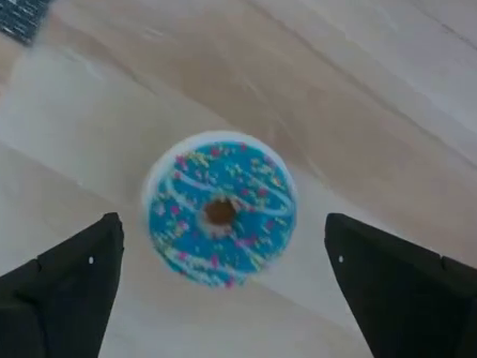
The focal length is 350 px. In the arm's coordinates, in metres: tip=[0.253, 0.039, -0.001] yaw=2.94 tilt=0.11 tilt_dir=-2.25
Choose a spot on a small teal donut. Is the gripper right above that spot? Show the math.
Small teal donut: pixel (214, 169)
Spot straight below the gripper: (225, 226)
Offset right in the picture: about -0.005 m
Offset up in the picture: about 0.020 m
Picture right, in the arm's axes = (cos(yaw), sin(yaw)) = (cos(2.94), sin(2.94)) = (-0.980, 0.200)
Picture up, in the arm's axes = (-sin(yaw), cos(yaw)) = (-0.200, -0.980)
Move = offset right * picture right + offset up * picture up = -0.005 * (-0.980, 0.200) + 0.020 * (-0.200, -0.980) = (0.001, -0.021) m
Goal = tip + move = (0.253, 0.039) + (0.001, -0.021) = (0.254, 0.018) m
Length of the move = sqrt(0.001^2 + (-0.021)^2) = 0.021 m
Lined up (within 0.02 m)? 0.021 >= 0.02, so no
